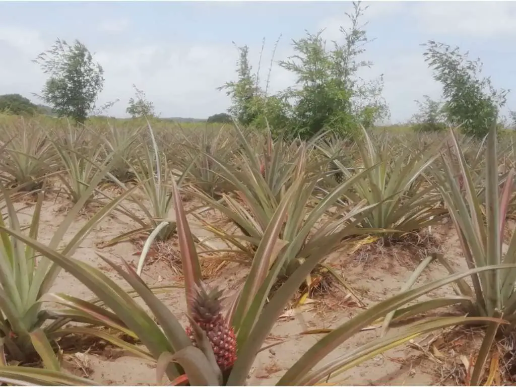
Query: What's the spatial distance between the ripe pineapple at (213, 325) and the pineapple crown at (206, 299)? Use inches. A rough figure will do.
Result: Just about 3 inches.
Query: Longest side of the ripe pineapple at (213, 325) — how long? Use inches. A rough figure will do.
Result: Around 6 inches long.
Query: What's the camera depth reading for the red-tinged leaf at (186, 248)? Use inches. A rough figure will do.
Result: Its depth is about 46 inches.
